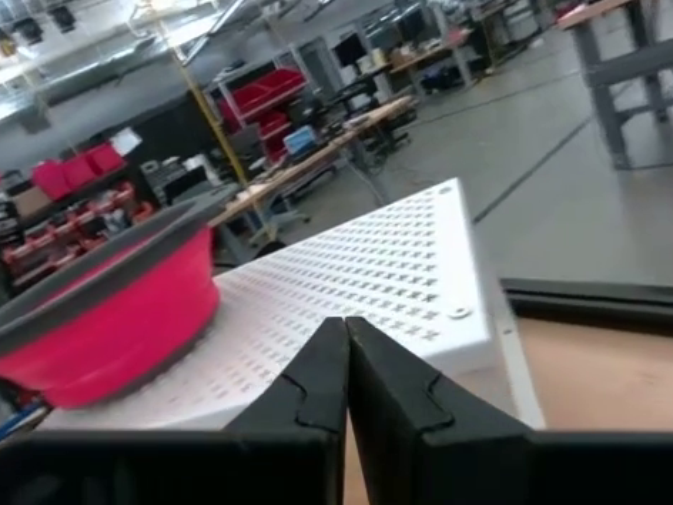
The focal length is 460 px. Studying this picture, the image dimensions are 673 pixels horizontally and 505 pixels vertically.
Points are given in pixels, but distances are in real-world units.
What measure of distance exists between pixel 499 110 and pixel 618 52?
8.050ft

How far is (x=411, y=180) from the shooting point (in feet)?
13.404

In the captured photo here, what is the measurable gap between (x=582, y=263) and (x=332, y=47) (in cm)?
430.3

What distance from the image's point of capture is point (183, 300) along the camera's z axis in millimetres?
289

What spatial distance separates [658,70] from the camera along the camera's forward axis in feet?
7.214

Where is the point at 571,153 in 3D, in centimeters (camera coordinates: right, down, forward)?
(145.3, -61.9, 299.2)

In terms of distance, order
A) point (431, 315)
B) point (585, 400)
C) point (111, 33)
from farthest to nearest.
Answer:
point (111, 33), point (585, 400), point (431, 315)

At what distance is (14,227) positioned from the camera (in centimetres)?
52.8

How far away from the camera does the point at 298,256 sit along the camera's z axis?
38.5cm

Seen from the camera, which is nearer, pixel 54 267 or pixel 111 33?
pixel 54 267

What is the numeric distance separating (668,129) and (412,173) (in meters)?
1.984

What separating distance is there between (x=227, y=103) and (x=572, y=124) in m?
3.103

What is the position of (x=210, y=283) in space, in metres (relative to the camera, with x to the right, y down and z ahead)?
(-0.092, 0.022, 0.327)

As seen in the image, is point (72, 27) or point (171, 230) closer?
point (171, 230)

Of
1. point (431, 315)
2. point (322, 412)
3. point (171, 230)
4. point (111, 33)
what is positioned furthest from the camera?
point (111, 33)

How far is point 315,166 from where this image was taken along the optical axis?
105.79 inches

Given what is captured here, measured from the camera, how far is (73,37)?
405.1 centimetres

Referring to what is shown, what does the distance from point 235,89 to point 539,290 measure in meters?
4.966

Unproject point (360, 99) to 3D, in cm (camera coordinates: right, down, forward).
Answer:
(24.7, -171.1, 517.8)

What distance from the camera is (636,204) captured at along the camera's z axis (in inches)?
84.34

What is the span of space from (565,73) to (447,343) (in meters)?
5.452

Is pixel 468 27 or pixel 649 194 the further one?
pixel 468 27

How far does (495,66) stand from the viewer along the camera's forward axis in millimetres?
6081
